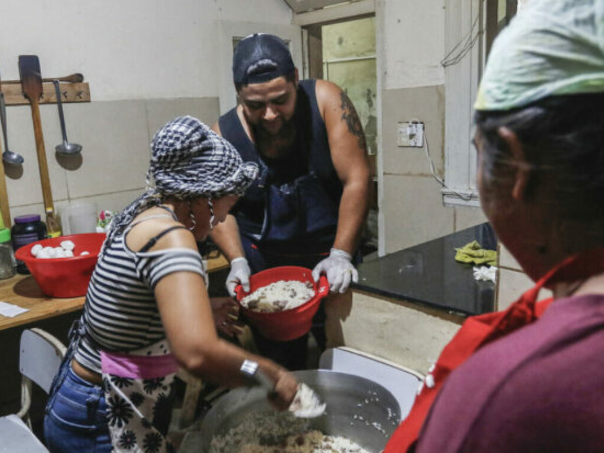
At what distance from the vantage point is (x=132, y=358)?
1.20 m

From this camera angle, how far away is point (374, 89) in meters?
4.50

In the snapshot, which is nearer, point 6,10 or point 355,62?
point 6,10

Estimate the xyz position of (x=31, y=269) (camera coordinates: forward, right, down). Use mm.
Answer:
(1882, -984, 154)

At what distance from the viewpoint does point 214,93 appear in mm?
3089

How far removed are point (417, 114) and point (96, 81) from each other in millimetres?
1680

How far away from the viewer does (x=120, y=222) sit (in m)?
1.17

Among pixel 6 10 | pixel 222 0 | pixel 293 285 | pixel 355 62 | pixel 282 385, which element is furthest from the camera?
pixel 355 62

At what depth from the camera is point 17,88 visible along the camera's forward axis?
92.3 inches

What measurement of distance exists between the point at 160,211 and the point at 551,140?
2.90 ft

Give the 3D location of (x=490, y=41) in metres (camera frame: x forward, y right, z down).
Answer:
(2.57, 0.92, -0.90)

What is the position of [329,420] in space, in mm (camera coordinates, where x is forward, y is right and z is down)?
(1304, 69, 482)

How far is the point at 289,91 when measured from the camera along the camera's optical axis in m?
1.78

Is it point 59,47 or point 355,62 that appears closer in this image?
point 59,47

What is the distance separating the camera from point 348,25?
4.66 m

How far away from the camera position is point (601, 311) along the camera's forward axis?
15.3 inches

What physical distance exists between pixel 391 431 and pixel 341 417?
16 cm

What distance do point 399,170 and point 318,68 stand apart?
1.01 metres

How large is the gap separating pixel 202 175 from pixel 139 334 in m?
0.39

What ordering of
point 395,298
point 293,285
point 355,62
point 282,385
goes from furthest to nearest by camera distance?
1. point 355,62
2. point 293,285
3. point 395,298
4. point 282,385

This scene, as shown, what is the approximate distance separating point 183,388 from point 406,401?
1.16 meters

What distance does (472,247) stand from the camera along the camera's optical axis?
1550mm

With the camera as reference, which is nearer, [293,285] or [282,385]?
[282,385]
